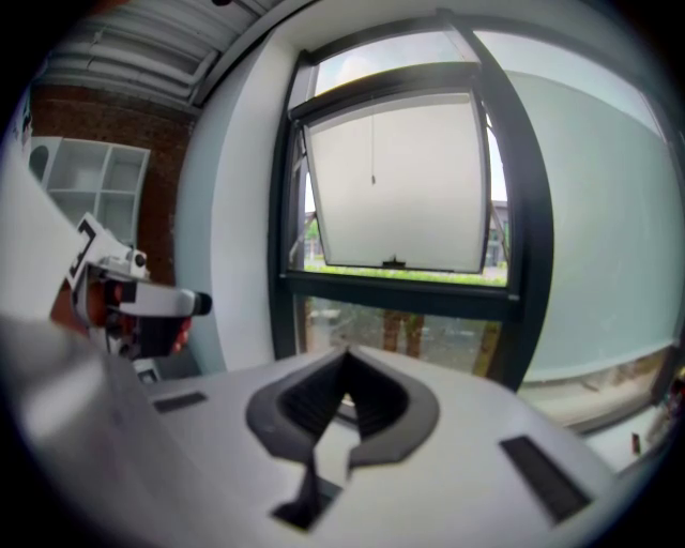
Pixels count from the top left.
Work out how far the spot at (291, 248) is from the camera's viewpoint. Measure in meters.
0.724
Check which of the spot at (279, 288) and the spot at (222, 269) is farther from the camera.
spot at (279, 288)
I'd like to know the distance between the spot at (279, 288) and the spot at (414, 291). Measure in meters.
0.561
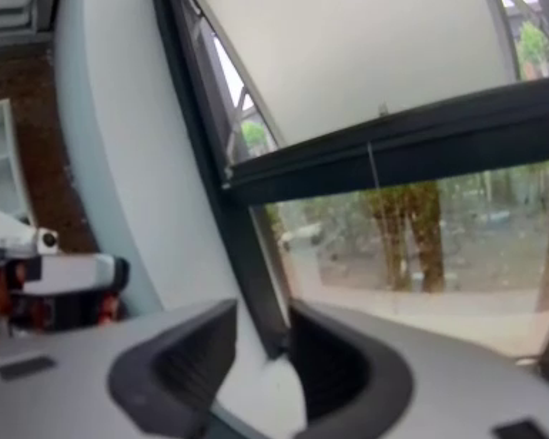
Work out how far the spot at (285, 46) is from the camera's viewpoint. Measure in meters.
0.564
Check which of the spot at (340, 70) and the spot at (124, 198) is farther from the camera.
spot at (340, 70)
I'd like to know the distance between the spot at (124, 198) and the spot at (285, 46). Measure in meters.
0.660
